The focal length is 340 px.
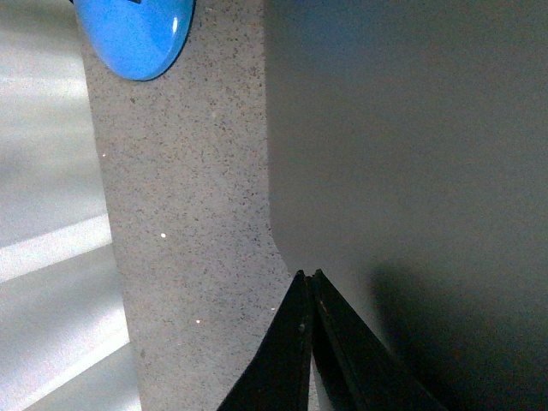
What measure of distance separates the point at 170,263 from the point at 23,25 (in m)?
0.27

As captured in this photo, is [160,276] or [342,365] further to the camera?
[160,276]

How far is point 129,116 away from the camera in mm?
322

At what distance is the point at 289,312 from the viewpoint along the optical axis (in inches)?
3.09

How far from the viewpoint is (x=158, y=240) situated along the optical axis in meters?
0.34

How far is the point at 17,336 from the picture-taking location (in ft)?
1.11

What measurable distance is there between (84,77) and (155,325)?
0.915ft

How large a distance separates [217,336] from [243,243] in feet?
0.37

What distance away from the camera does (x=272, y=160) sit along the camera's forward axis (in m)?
0.23

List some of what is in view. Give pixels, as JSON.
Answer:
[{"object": "grey lid", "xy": [412, 155]}]

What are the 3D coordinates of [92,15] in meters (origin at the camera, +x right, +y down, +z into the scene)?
(-0.149, -0.160, 0.278)

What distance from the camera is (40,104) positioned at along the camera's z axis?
331mm

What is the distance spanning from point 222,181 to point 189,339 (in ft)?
0.61

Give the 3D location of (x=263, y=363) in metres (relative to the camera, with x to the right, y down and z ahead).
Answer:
(-0.002, 0.029, 0.065)

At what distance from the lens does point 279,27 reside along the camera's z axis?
0.679 feet

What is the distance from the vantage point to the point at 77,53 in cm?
34.7

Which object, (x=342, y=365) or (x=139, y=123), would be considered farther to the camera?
(x=139, y=123)

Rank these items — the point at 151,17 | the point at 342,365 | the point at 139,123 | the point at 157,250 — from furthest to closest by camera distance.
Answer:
the point at 157,250 > the point at 139,123 > the point at 151,17 > the point at 342,365
